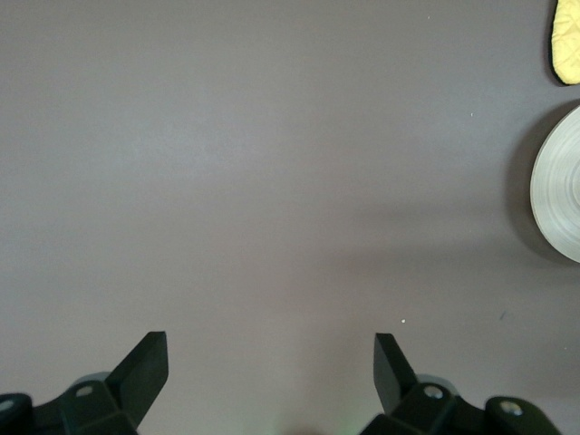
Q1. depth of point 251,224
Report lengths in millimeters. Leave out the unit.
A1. 646

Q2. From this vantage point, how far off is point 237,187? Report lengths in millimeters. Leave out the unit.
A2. 637

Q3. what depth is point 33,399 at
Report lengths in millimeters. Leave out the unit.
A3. 706

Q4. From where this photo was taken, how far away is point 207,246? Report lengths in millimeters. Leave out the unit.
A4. 654

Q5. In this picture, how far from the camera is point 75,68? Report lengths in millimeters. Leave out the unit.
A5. 614

